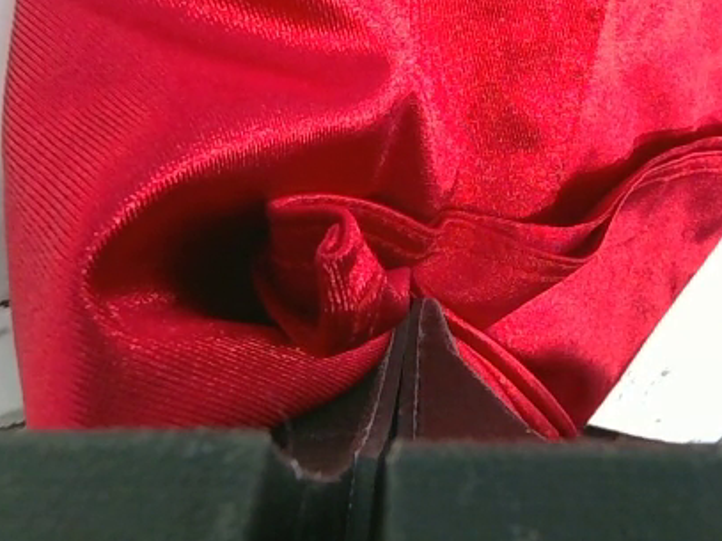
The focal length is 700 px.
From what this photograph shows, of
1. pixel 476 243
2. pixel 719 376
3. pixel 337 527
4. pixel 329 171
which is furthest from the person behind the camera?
pixel 719 376

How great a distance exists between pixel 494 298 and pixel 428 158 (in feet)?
0.17

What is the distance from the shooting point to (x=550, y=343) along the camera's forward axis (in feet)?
0.67

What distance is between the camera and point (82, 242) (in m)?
0.09

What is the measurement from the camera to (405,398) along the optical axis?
91 mm

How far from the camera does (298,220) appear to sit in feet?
0.36

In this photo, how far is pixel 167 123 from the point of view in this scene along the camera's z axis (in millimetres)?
93

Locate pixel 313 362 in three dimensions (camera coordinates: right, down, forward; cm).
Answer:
(-0.6, 1.3, 10.0)

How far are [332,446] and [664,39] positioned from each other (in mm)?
161

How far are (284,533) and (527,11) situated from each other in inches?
4.88

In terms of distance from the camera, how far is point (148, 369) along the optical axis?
0.302ft

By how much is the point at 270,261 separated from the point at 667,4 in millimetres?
135

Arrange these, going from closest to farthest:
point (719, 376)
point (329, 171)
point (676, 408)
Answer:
point (329, 171), point (676, 408), point (719, 376)

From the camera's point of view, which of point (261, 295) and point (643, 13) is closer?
point (261, 295)

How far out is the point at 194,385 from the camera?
93 mm

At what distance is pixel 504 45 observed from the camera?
13.9cm

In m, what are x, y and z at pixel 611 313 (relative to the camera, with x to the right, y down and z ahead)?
(0.083, 0.014, 0.224)

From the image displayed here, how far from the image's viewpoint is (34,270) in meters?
0.09

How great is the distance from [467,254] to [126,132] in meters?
0.09

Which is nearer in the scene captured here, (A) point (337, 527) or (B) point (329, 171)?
(A) point (337, 527)

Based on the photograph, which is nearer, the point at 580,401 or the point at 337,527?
the point at 337,527

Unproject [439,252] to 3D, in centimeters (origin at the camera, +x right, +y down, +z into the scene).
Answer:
(1.7, -0.4, 15.0)

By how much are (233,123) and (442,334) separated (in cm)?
4.9
